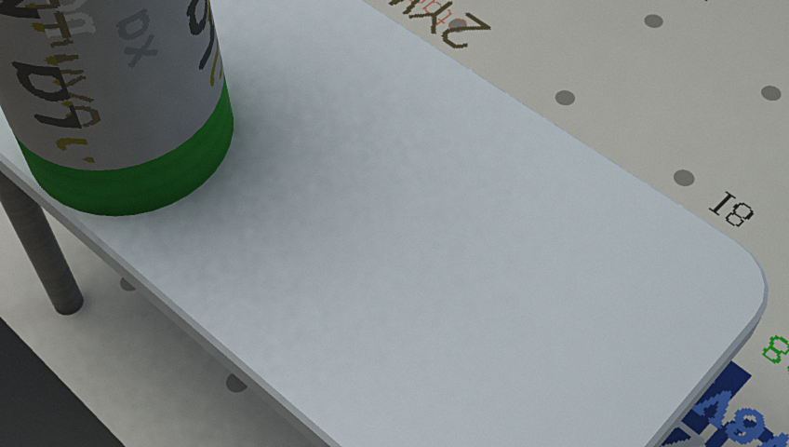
Q: What distance is the point at <777, 292> from the camera at? A rough figure will do.
A: approx. 33 cm
Q: How far is the point at <539, 373> from the point at <392, 127>? A rough figure will do.
A: approx. 6 cm
Q: How far is the point at <283, 143> from me, looking through this camera? A rough figure will do.
A: approx. 24 cm
Q: How far away from the viewer does the point at <392, 127> sit? A rough figure will do.
A: approx. 24 cm
Q: Estimate how far from the lens the point at <561, 170> is. A rough figure will do.
A: approx. 23 cm
Q: is the point at <539, 373> further away than 31 cm from cam
True or false?
A: false
Q: Is the camera more than 31 cm away from the point at <705, 387>? True or false?
A: false
Q: How far does the camera sit from the point at <147, 182>? A rough figure will do.
A: approx. 22 cm
